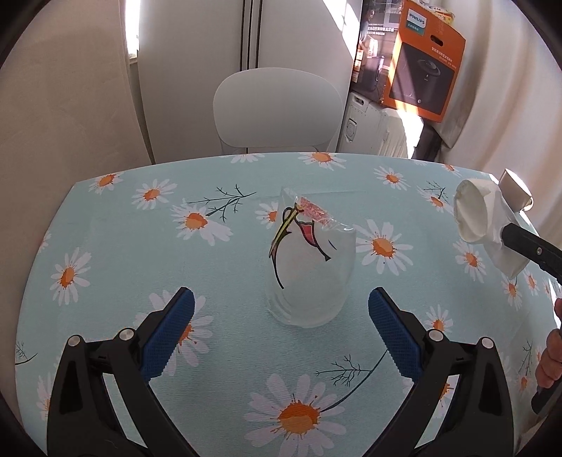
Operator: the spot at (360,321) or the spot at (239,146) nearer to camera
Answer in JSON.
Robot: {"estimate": "spot at (360,321)"}
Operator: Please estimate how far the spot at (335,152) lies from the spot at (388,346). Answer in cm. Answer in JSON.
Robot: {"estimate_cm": 124.1}
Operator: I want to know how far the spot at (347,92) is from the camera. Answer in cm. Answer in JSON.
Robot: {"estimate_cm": 89.5}
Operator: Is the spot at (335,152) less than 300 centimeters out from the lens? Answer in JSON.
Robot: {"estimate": true}
